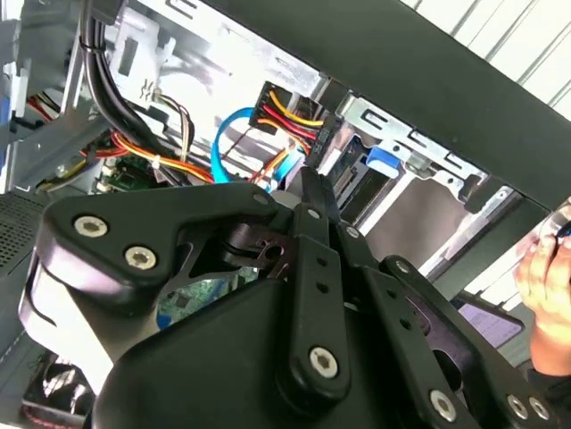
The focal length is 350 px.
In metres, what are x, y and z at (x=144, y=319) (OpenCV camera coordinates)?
(-0.029, 0.022, 0.073)

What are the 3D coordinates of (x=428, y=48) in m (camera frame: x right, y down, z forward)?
(0.056, -0.064, 0.137)

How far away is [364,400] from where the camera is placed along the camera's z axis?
0.069 metres

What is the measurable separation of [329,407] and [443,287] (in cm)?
16.5

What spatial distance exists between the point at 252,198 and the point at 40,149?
0.551ft

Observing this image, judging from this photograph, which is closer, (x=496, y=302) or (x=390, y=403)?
(x=390, y=403)

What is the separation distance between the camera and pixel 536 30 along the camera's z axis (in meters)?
0.283

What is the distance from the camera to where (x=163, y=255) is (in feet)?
0.244

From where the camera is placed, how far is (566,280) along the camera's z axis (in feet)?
1.195

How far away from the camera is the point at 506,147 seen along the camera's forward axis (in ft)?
0.513

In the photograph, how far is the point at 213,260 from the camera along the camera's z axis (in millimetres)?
108

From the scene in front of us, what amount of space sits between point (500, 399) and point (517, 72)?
31.4 cm

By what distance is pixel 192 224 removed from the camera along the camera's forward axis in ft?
0.297

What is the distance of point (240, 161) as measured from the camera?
35.2cm

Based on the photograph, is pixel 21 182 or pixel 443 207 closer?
pixel 21 182

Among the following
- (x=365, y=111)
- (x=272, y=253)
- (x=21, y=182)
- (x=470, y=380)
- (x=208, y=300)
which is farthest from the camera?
(x=208, y=300)

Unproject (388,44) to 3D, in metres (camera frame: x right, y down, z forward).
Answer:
(0.040, -0.065, 0.136)

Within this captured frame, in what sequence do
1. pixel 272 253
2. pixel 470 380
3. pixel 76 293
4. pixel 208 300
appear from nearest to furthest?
pixel 76 293
pixel 470 380
pixel 272 253
pixel 208 300

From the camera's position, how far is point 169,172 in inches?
10.57

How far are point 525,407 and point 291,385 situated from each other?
0.059m

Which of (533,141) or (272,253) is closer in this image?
(272,253)

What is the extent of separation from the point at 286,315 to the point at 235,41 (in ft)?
0.372

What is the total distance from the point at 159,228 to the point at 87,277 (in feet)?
0.062
